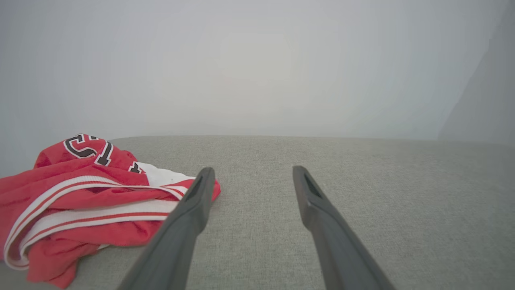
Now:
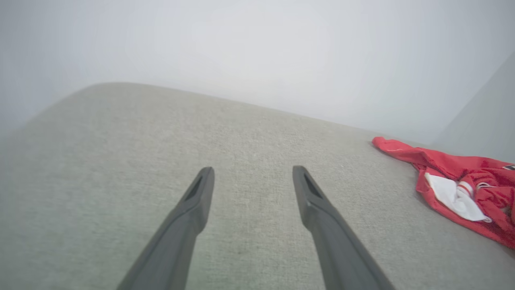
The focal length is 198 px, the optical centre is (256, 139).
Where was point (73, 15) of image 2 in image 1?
[68, 87]
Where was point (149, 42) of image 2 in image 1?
[136, 97]
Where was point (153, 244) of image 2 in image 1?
on the gripper
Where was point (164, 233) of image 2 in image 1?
on the gripper
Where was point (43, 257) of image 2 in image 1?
out of view
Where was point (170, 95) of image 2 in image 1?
[155, 143]
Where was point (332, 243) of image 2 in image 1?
on the gripper
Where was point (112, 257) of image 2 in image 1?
out of view
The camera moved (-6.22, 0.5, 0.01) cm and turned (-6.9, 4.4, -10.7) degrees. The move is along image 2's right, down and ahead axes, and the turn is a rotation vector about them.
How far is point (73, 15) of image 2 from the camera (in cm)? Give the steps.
In image 1: (68, 87)
Lens distortion: too large to triangulate
Depth ~ 44.0 cm
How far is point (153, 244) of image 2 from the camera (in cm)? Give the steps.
In image 1: it moves with the camera, so can't triangulate
Depth ~ 6.1 cm
